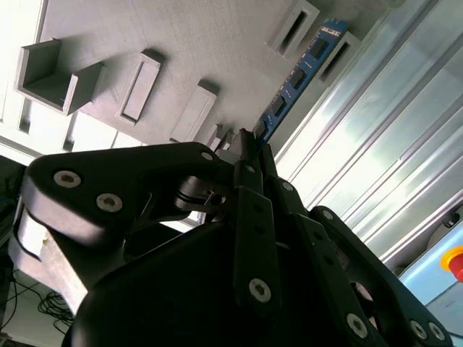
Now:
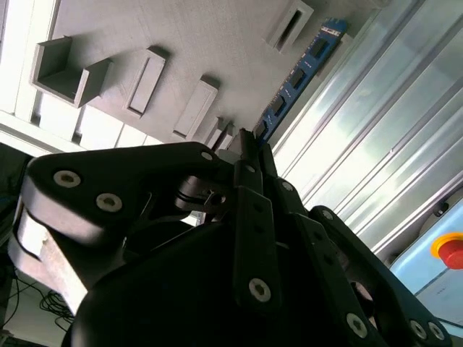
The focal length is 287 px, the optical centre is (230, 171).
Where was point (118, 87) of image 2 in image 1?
[111, 93]
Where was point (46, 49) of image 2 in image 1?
[32, 53]
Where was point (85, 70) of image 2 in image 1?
[73, 75]
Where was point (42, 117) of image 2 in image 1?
[31, 123]
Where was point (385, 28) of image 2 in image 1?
[396, 30]
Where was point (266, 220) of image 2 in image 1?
on the gripper
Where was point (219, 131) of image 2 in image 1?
[218, 139]
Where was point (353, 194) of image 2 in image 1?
[359, 203]
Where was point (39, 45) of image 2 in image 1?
[23, 48]
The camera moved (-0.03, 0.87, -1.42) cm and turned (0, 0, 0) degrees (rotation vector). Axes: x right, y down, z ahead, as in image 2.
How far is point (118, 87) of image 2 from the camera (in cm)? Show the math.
In image 1: (111, 93)
Lens distortion: small
Without the rotation = (111, 93) rotated by (0, 0, 0) degrees = (111, 93)
Shift in x = 111 - 118 = -7 px, too small to triangulate
Depth by eye ~ 24.7 cm
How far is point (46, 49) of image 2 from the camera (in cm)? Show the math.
In image 1: (32, 53)
Lens distortion: small
Without the rotation = (32, 53) rotated by (0, 0, 0) degrees = (32, 53)
Shift in x = 32 - 46 = -14 px
Pixels from centre = 32 - 230 = -198 px
Depth = (focal length * move right - pixels from centre * move ahead) / shift = (287 * (-0.03) - (-198) * (-1.42)) / (-14) = (-8.61 - 281.16) / (-14) = -289.77 / (-14) = 20.7 cm
